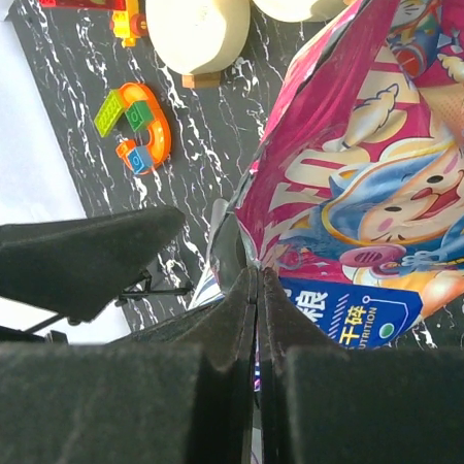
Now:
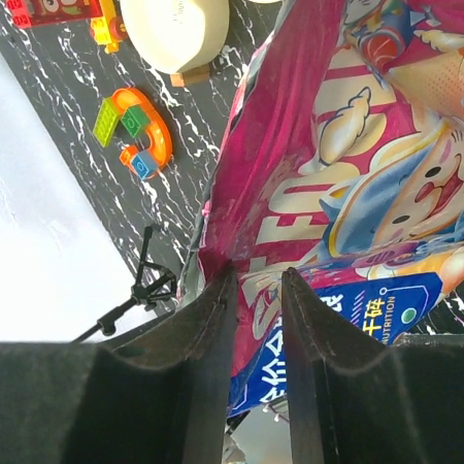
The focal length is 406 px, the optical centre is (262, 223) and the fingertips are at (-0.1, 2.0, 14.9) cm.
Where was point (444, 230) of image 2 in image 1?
[431, 242]
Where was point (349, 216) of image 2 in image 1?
[350, 196]
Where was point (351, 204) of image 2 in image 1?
[354, 187]
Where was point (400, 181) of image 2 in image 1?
[403, 178]
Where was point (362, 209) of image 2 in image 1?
[363, 193]
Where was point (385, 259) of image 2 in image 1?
[371, 262]
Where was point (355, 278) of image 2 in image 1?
[341, 278]
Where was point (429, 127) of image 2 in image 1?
[442, 136]
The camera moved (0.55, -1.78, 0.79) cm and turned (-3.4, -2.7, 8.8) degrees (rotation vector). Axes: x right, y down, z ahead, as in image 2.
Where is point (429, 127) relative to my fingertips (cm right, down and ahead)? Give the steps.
Match in image 1: (442, 136)
Lens distortion: small
Corrected for the turn = (442, 136) rotated by (3.4, 2.7, -8.8) degrees = (451, 79)
Disparity in y = 79 - 127 = -48 px
Pixels from centre = 79 - 223 = -144 px
Depth = (focal length * move down - pixels from centre * move ahead) / disparity = (406 * (-1.78) - (-144) * 0.79) / (-48) = (-722.68 - (-113.76)) / (-48) = -608.92 / (-48) = 12.7 cm
Right of the camera = (x - centre x) * depth / focal length = (429 - 262) * 12.7 / 406 = 5.2 cm
Down from the camera = (y - centre y) * depth / focal length = (127 - 223) * 12.7 / 406 = -3.0 cm
From the fingertips = (right, down, depth) - fingertips = (5.2, -3.0, 12.7) - (-0.1, 2.0, 14.9) = (5.3, -5.0, -2.2) cm
Between the fingers? no
